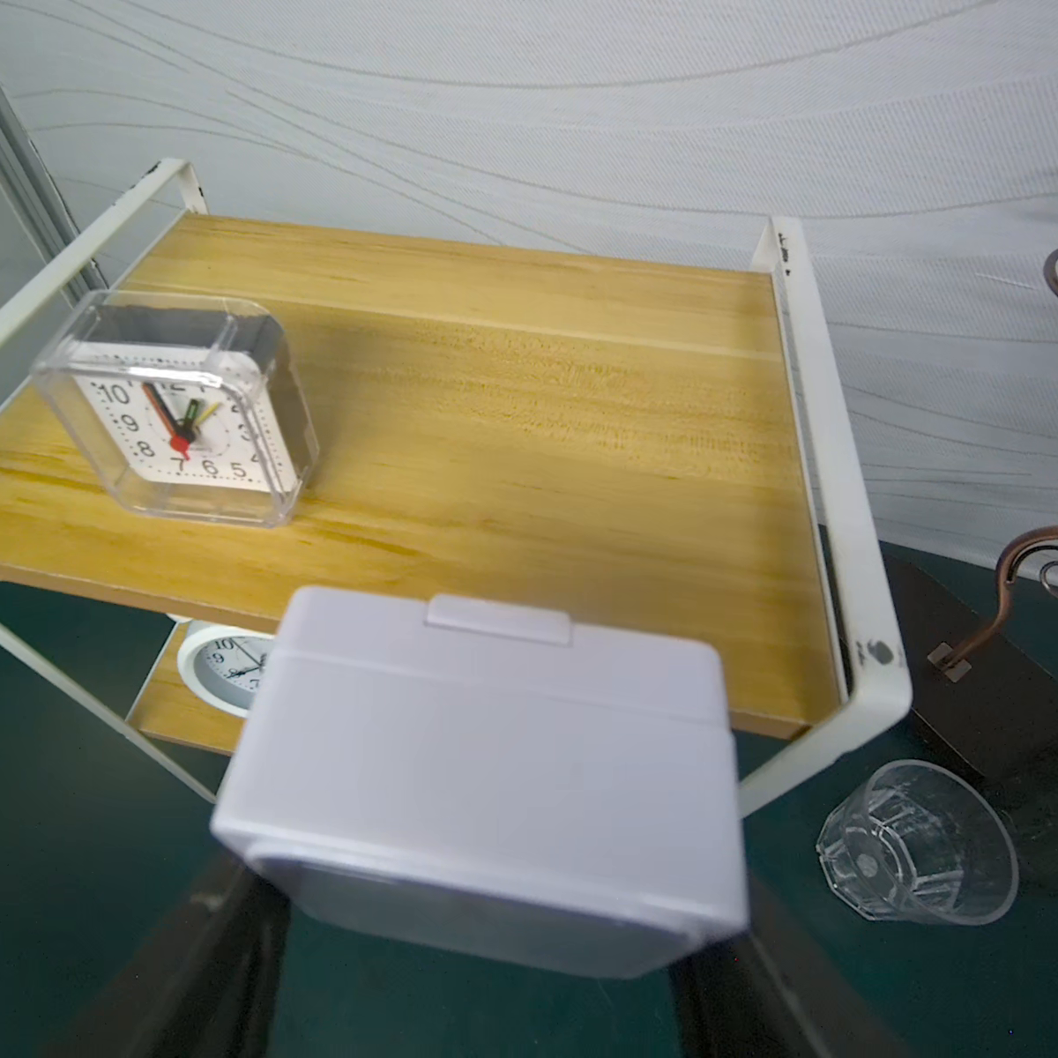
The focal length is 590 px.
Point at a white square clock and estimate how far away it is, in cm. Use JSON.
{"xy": [480, 780], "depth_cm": 7.1}
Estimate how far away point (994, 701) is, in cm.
47.9
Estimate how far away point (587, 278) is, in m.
0.266
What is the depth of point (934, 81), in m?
0.337
